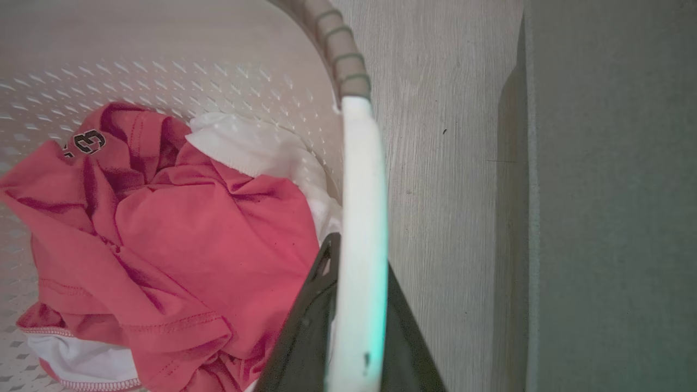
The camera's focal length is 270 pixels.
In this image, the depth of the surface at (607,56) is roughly 15 centimeters.
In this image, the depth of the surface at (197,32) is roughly 13 centimeters.
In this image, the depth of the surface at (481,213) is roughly 34 centimeters.
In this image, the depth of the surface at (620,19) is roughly 14 centimeters.
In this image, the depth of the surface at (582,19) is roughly 17 centimeters.
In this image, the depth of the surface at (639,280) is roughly 12 centimeters.
